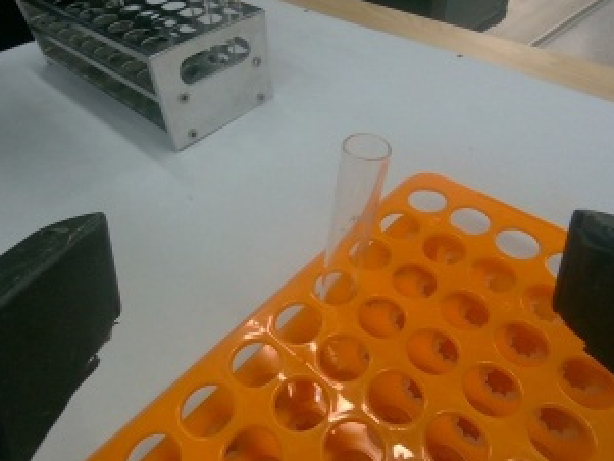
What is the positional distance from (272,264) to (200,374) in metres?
0.103

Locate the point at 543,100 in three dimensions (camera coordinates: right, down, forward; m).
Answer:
(0.187, -0.103, 0.351)

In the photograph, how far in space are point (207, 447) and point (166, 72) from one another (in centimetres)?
24.4

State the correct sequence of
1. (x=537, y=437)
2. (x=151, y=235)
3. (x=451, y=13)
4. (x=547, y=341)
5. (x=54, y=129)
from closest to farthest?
(x=537, y=437) < (x=547, y=341) < (x=151, y=235) < (x=54, y=129) < (x=451, y=13)

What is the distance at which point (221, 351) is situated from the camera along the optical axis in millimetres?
163

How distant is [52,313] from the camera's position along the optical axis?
0.065 metres

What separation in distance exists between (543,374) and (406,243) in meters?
0.071

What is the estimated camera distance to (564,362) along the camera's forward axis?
0.152 meters

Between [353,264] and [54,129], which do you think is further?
[54,129]

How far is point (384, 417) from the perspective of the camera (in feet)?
0.479

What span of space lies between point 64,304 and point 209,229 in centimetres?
21.0

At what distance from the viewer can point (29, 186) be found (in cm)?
31.7

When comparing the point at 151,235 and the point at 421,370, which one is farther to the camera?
the point at 151,235

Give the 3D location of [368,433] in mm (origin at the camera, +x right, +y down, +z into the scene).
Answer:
(19, 65, 141)

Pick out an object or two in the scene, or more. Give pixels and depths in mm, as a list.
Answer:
- metal rack [147,47]: 292 mm
- orange rack [443,376]: 151 mm

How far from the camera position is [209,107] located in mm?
336

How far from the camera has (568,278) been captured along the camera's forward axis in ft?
0.265

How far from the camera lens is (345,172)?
0.444ft
